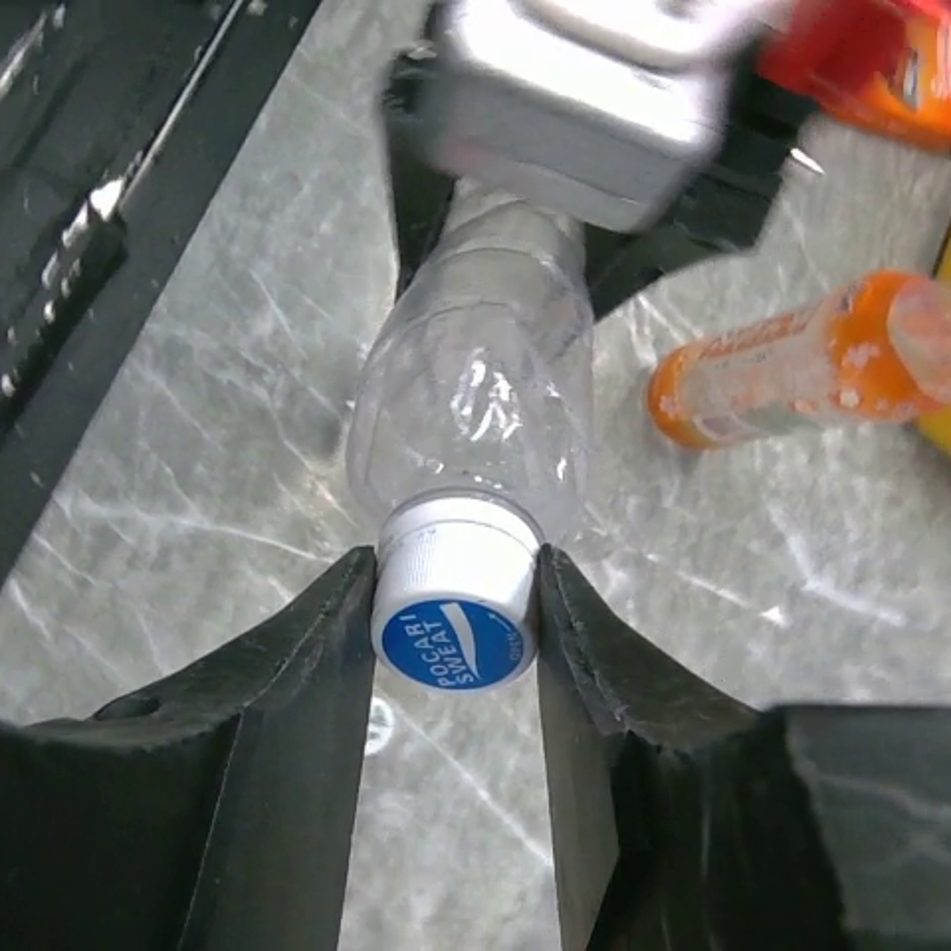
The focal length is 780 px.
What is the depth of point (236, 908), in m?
0.074
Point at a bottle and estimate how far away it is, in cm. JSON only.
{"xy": [892, 347], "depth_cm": 31.9}
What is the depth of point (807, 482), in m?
0.532
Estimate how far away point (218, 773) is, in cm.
6.7
